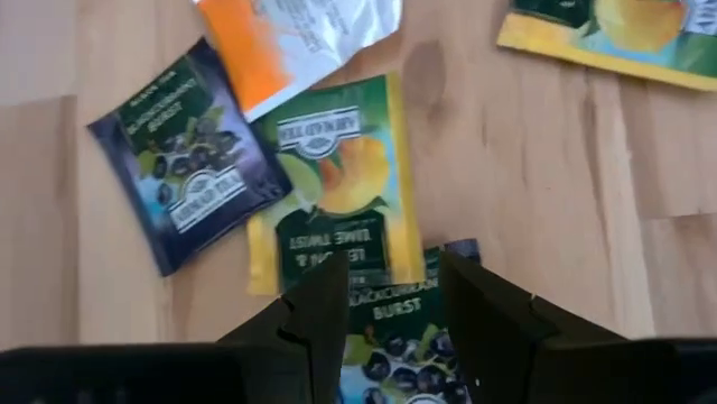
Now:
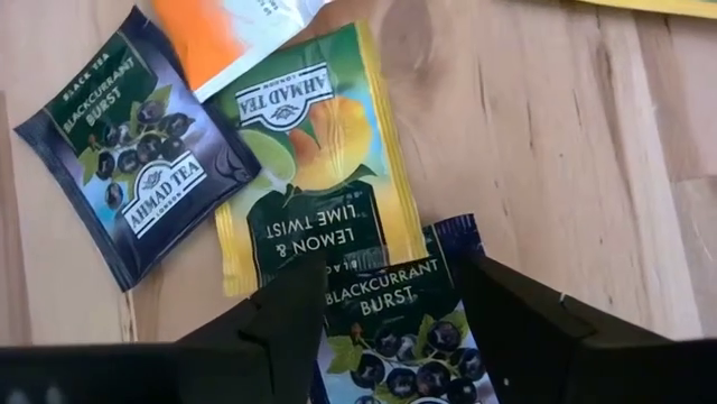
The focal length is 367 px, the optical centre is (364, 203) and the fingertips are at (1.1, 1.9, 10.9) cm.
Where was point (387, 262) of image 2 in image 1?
[389, 281]
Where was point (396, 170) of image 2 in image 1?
[406, 204]
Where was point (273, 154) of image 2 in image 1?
[304, 178]
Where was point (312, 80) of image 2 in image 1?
[344, 119]
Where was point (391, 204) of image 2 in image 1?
[399, 232]
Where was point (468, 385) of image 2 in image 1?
[461, 388]
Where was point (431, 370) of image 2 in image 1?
[431, 372]
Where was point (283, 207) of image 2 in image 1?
[308, 223]
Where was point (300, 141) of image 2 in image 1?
[328, 170]
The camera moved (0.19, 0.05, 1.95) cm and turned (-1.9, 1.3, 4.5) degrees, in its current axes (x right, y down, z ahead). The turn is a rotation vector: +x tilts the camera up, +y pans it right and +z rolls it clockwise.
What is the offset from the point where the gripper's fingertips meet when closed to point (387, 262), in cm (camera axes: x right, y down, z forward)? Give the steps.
Match in image 1: (389, 281)
Lens distortion: small
Without the rotation = (389, 281) rotated by (1.9, -1.3, -4.5) degrees = (386, 266)
Parallax in y = 266 - 262 = 4 px, too small to triangulate
Estimated depth ≈ 10.5 cm
Right of the camera = (x - centre x) * depth / focal length = (387 - 364) * 10.5 / 367 = 0.7 cm
Down from the camera = (y - centre y) * depth / focal length = (262 - 203) * 10.5 / 367 = 1.7 cm
From the fingertips = (right, down, depth) - fingertips = (0.7, 1.7, 10.5) - (1.1, 1.9, 10.9) = (-0.4, -0.2, -0.4) cm
Would the fingertips close on that exact spot? yes
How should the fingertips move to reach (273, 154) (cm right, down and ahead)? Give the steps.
Match in image 1: (304, 178)
Lens distortion: small
Without the rotation = (304, 178) rotated by (1.9, -1.3, -4.5) degrees = (293, 171)
Parallax in x = 293 - 273 = 20 px
Pixels from centre = 293 - 364 = -71 px
Depth = (focal length * move right - pixels from centre * move ahead) / parallax = (367 * 0.19 - (-71) * 1.95) / 20 = (69.73 - (-138.45)) / 20 = 208.18 / 20 = 10.4 cm
Right of the camera = (x - centre x) * depth / focal length = (273 - 364) * 10.4 / 367 = -2.6 cm
Down from the camera = (y - centre y) * depth / focal length = (154 - 203) * 10.4 / 367 = -1.4 cm
From the fingertips = (right, down, depth) - fingertips = (-2.6, -1.4, 10.4) - (1.1, 1.9, 10.9) = (-3.7, -3.3, -0.5) cm
Would the fingertips close on that exact spot? no
